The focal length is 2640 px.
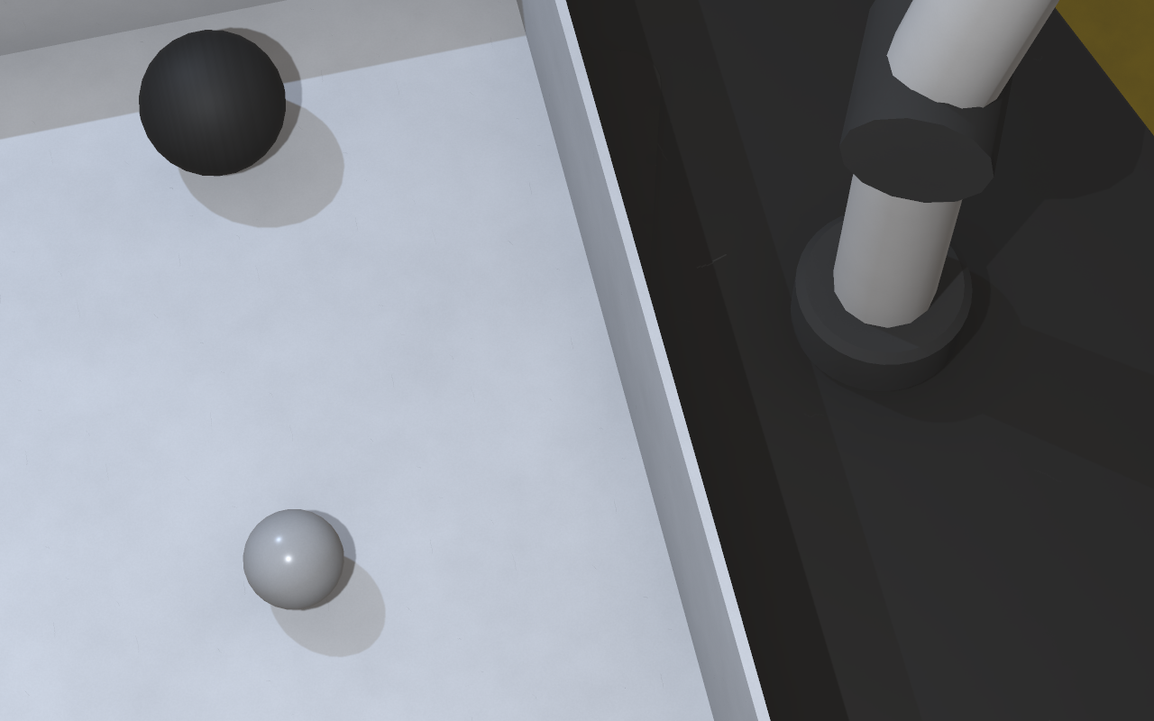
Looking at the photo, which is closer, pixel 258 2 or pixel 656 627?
pixel 656 627

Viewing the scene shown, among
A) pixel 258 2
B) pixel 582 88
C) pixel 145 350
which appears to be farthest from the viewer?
pixel 258 2

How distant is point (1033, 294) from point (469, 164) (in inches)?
10.55

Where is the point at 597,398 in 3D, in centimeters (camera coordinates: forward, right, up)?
(118.3, 0.9, -1.7)

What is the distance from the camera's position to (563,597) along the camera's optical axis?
3.743 feet

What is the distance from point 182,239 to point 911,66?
386 millimetres

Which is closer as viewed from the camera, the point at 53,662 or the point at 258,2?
the point at 53,662

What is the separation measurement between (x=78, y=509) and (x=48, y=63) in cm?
23.3

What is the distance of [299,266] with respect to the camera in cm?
121.1

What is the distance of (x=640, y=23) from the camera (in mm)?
1274

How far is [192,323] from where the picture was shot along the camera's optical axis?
3.929 ft

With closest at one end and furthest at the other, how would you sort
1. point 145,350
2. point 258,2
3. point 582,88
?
1. point 582,88
2. point 145,350
3. point 258,2

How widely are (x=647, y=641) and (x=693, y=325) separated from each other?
0.508ft

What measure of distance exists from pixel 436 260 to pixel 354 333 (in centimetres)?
5.2

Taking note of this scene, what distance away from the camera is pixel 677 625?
1136 mm

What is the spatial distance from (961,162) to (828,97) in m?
0.252

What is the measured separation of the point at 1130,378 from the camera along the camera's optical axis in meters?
1.193

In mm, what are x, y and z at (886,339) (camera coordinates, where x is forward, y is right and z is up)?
(1161, 136, 9)

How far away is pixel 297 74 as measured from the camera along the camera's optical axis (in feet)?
4.122

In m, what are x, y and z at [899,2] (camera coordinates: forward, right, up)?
(1.022, 0.125, 0.139)

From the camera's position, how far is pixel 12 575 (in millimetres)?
1143

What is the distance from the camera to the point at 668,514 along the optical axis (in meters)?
1.122
